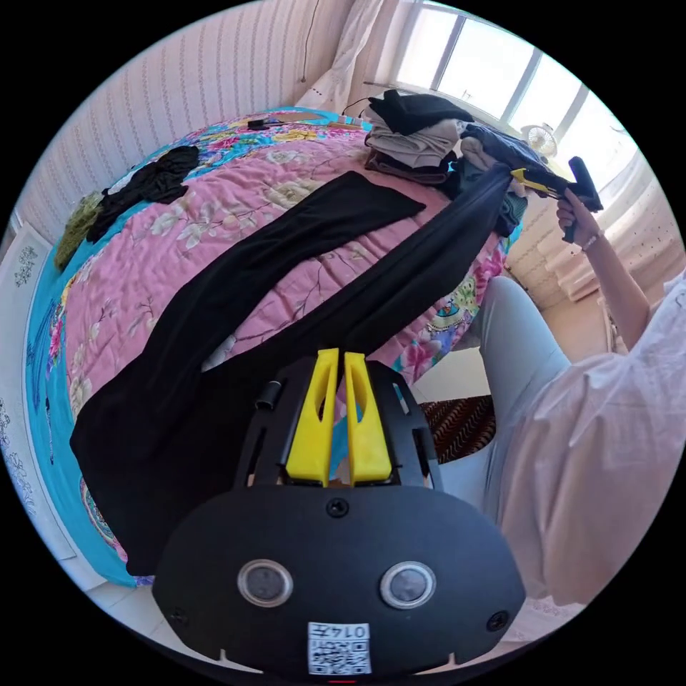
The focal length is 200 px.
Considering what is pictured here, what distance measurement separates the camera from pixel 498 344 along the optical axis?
412mm

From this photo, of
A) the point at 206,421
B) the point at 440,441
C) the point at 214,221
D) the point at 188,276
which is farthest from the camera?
the point at 440,441

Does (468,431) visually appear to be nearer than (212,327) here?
No

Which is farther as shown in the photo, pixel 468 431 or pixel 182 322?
pixel 468 431

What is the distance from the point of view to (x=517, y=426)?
25.8 cm

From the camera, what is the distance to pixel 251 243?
354mm

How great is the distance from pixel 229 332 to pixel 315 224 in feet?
0.963

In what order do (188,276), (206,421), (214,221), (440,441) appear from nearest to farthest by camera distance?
(206,421) → (188,276) → (214,221) → (440,441)

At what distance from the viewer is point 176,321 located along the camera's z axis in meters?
0.275

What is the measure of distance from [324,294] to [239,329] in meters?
0.158

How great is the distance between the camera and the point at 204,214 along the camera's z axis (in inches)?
14.97

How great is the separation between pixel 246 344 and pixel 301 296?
12.5cm

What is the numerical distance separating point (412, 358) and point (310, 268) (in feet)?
0.848

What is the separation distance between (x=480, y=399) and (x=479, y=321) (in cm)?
22.5

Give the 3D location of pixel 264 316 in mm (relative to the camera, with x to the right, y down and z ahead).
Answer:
(-137, -56, 319)

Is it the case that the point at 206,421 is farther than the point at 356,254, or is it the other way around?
the point at 356,254

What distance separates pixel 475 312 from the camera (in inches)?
18.80

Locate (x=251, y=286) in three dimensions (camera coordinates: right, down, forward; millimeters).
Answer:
(-170, -113, 328)

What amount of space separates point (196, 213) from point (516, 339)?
87.3cm

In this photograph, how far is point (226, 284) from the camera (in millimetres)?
318

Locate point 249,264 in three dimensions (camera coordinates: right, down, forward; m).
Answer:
(-0.184, -0.164, 0.341)

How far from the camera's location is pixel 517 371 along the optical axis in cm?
33.4

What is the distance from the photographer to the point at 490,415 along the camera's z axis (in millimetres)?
408
